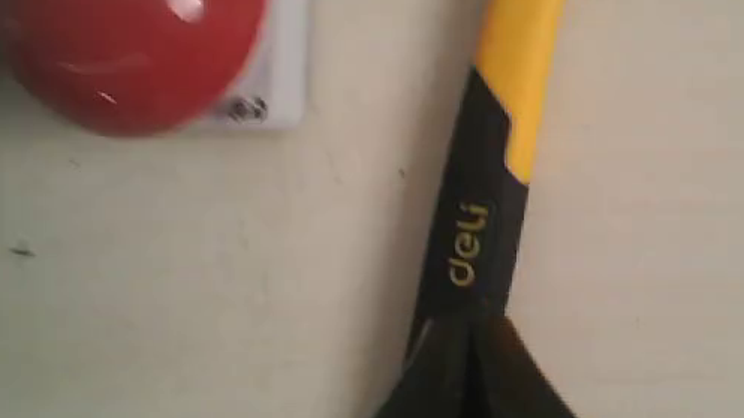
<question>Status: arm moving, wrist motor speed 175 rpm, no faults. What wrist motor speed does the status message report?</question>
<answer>175 rpm</answer>
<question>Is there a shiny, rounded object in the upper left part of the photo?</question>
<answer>Yes, a shiny, rounded object is in the upper left.</answer>
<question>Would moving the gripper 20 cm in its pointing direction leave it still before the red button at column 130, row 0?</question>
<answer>no</answer>
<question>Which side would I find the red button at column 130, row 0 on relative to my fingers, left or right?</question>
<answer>left</answer>
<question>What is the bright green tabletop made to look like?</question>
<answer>The tabletop isn't bright green; it is a pale, cream-like colour.</answer>
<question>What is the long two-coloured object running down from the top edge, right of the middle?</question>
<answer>It looks like the handle of a tool, yellow at the top and black lower down.</answer>
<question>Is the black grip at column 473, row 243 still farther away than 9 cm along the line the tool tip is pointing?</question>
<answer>yes</answer>
